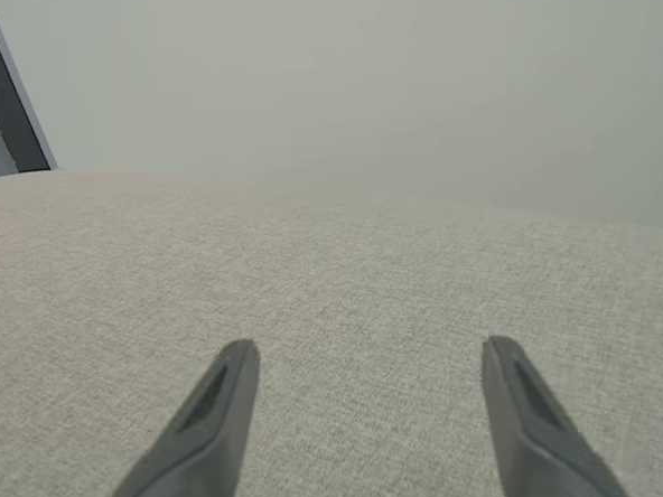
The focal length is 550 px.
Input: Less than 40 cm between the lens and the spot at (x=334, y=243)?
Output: yes
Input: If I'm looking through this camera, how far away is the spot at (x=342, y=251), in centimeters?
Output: Maybe 26.4 cm.
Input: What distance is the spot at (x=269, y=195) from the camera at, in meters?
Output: Depth: 0.371 m.
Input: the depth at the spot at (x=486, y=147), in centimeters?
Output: Its depth is about 55.0 cm.
